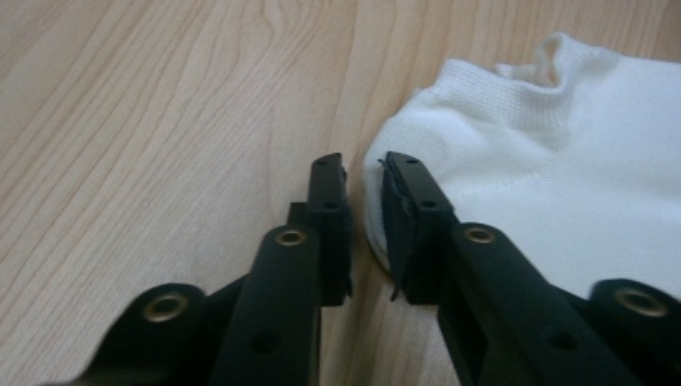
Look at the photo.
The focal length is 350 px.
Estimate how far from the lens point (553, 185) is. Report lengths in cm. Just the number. 10.3
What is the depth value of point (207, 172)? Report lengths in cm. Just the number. 11.9
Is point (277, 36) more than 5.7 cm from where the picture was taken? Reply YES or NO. YES
